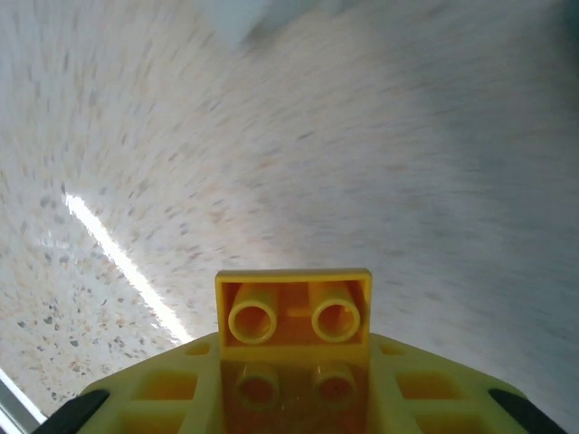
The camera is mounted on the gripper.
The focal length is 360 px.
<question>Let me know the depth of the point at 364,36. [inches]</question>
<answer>6.8 in.</answer>
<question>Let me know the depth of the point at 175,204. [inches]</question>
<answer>6.8 in.</answer>
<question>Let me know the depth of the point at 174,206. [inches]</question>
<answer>6.7 in.</answer>
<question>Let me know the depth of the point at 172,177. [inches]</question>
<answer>6.7 in.</answer>
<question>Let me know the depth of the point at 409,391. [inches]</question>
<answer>2.8 in.</answer>
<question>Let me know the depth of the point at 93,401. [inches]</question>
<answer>2.3 in.</answer>
